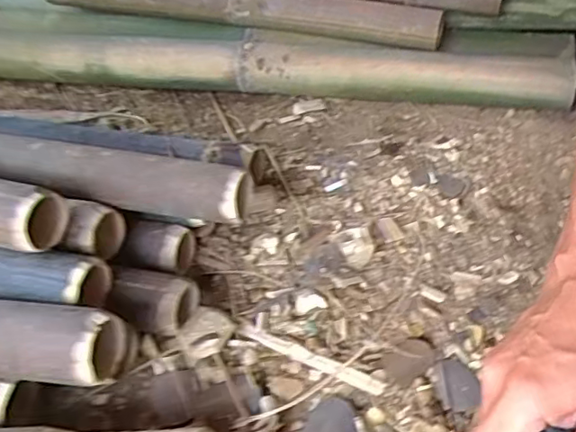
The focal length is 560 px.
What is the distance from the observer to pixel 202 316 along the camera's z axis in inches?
22.21

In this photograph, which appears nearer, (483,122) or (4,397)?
(4,397)

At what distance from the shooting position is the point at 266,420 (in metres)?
0.494

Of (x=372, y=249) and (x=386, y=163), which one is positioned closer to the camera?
(x=372, y=249)

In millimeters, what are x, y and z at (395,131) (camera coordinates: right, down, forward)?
(160, -125, 816)

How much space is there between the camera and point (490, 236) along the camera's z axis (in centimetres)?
63.9

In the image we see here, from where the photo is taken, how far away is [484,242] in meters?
0.630

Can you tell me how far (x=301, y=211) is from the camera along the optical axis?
684 millimetres

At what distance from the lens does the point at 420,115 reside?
834 millimetres

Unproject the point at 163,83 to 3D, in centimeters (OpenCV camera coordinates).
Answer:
(-19.0, -20.8, 91.4)

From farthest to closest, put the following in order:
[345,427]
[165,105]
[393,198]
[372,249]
[165,105], [393,198], [372,249], [345,427]

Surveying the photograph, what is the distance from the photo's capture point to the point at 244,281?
617 millimetres

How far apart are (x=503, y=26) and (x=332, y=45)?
0.885 feet

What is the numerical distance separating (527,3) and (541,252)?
414 millimetres

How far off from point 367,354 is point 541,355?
0.855 feet

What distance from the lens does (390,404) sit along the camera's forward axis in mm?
495

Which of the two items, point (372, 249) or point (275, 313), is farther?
point (372, 249)

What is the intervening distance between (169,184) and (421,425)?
1.028ft

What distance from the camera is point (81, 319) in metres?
0.460

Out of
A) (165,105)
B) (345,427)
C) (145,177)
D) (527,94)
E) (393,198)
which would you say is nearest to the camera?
(345,427)

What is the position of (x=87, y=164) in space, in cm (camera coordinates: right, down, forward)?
(-18.7, -5.0, 57.1)

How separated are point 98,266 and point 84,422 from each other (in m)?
0.132

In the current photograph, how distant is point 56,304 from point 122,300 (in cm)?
7.0
